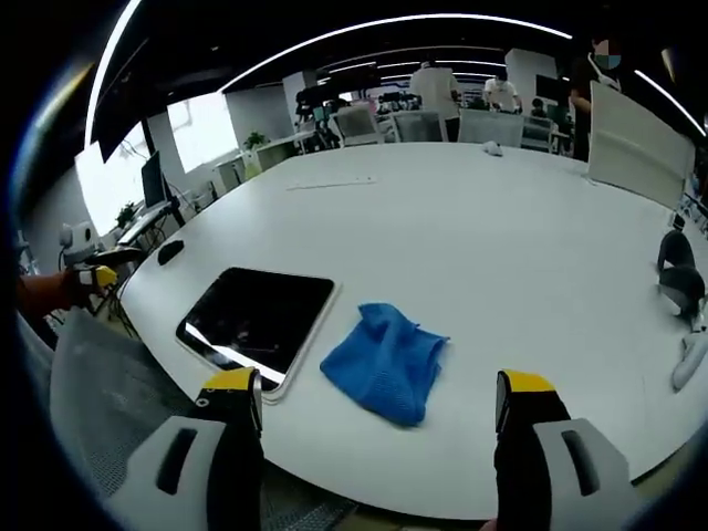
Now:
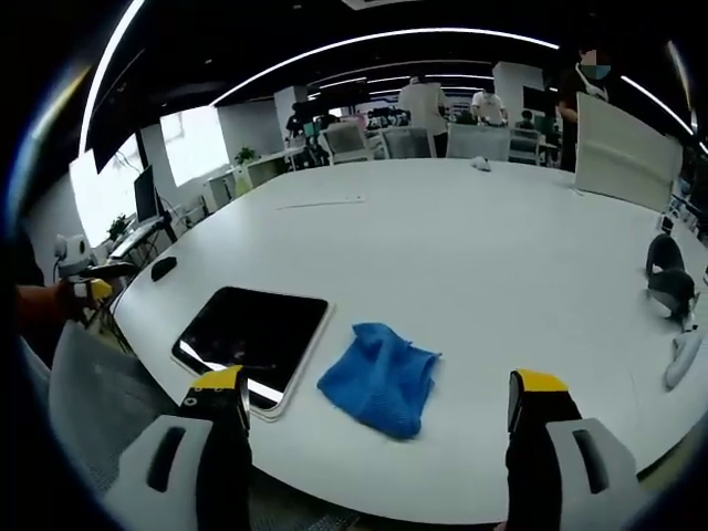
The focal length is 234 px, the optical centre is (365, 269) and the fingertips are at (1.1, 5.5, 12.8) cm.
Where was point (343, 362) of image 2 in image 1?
[348, 343]
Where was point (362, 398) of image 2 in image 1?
[366, 382]
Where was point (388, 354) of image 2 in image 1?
[395, 335]
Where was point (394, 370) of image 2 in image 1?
[400, 352]
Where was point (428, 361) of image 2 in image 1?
[436, 344]
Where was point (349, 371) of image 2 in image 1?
[353, 352]
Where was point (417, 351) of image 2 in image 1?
[424, 334]
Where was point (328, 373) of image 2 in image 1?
[331, 354]
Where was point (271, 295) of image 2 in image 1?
[277, 276]
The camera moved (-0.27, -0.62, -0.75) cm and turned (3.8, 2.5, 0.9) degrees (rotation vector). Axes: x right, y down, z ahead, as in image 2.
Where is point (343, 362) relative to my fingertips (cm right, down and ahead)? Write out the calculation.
Match in image 1: (348, 343)
Lens distortion: small
Without the rotation = (348, 343) rotated by (-3.8, -2.5, -0.9) degrees = (338, 361)
Disparity in x = 338 − 343 = -5 px, too small to triangulate
Depth ≈ 20.0 cm
Right of the camera ≈ -2.0 cm
Down from the camera ≈ 8.4 cm
From the fingertips = (right, down, depth) − fingertips = (-2.0, 8.4, 20.0) − (1.1, 5.5, 12.8) = (-3.1, 2.9, 7.2) cm
Between the fingers? no
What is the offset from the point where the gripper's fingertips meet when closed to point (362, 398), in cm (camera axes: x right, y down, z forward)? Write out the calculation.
Match in image 1: (366, 382)
Lens distortion: too large to triangulate
Depth ≈ 17.0 cm
Right of the camera ≈ -0.3 cm
Down from the camera ≈ 10.6 cm
From the fingertips = (right, down, depth) − fingertips = (-0.3, 10.6, 17.0) − (1.1, 5.5, 12.8) = (-1.4, 5.1, 4.2) cm
Between the fingers? no
